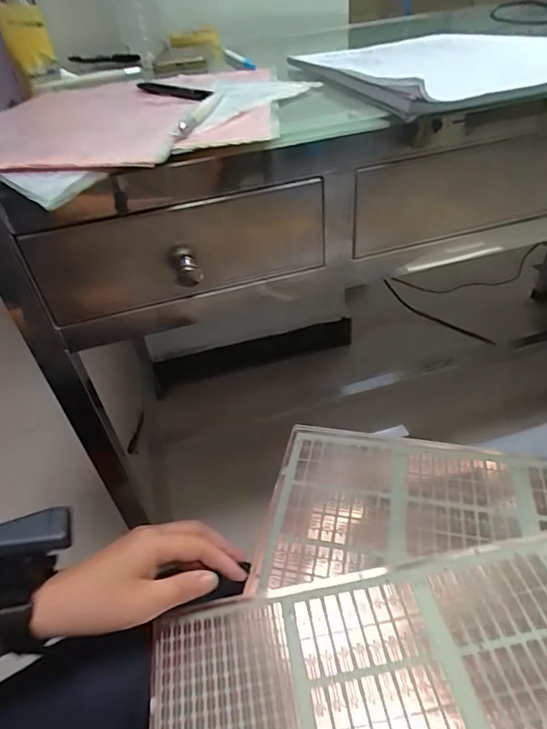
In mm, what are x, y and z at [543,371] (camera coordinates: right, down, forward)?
(701, 19, 1215)

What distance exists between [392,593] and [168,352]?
0.895 metres

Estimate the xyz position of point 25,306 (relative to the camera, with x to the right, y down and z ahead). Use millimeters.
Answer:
(-206, -49, 389)

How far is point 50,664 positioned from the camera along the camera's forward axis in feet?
1.283

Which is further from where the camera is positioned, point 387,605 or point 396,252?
point 396,252

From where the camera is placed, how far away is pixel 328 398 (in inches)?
44.26

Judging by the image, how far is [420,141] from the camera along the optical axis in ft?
1.323

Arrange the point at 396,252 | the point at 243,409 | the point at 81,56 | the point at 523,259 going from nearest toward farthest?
the point at 396,252
the point at 81,56
the point at 243,409
the point at 523,259

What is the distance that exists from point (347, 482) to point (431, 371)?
28.13 inches

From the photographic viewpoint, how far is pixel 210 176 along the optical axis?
373 millimetres

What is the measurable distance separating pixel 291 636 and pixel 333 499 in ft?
0.418

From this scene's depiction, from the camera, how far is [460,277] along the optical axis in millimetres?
1387

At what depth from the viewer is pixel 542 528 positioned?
0.406m

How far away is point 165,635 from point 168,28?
2.587ft

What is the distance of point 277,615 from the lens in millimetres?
368

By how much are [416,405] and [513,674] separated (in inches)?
33.16

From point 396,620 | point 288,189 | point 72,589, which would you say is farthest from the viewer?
point 288,189

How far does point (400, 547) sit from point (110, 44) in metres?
0.796

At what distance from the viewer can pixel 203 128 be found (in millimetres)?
377

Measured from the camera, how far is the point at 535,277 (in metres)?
1.359

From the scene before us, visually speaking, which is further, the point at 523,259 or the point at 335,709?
the point at 523,259

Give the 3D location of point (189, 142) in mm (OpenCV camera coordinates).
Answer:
(-65, -171, 360)

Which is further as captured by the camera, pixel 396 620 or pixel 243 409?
pixel 243 409
